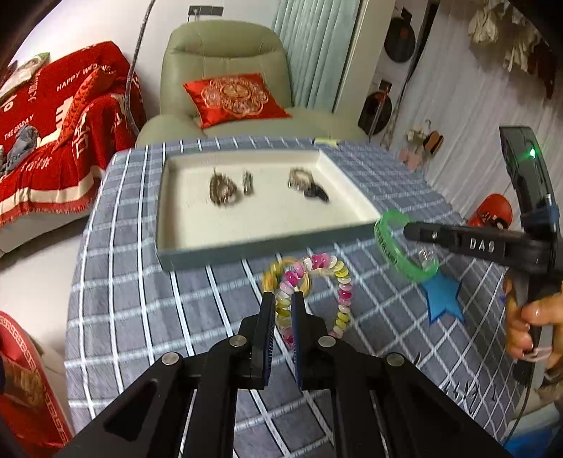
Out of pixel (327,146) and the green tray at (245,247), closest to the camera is the green tray at (245,247).
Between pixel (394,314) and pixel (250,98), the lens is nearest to pixel (394,314).
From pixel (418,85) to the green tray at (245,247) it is 2696 millimetres.
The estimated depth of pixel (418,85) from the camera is 1701 millimetres.
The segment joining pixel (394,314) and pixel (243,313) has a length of 168 millimetres.
